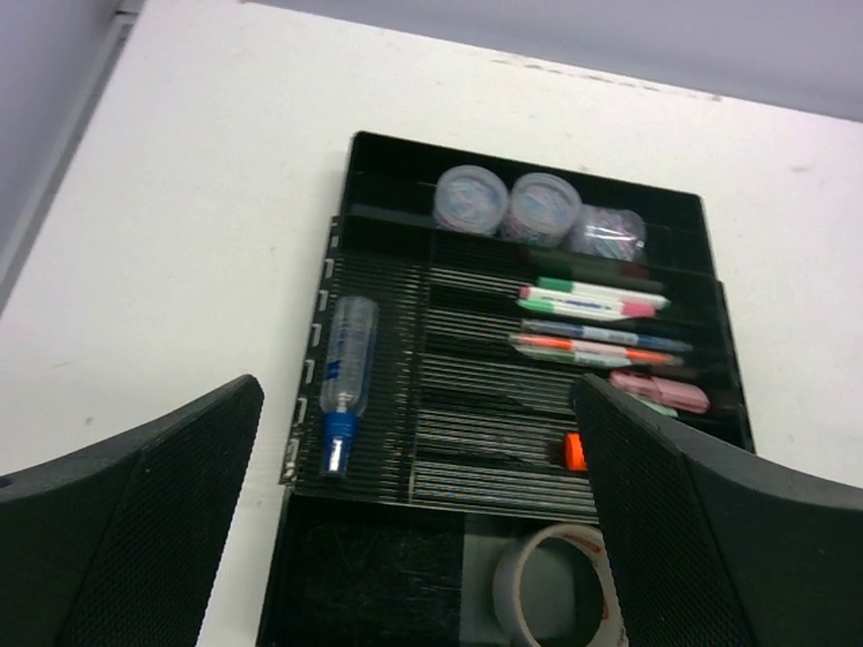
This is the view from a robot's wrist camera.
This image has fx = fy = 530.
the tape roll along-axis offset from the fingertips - 4.7 cm.
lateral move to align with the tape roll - Right: 10.4 cm.
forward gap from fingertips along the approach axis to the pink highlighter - 15.7 cm.
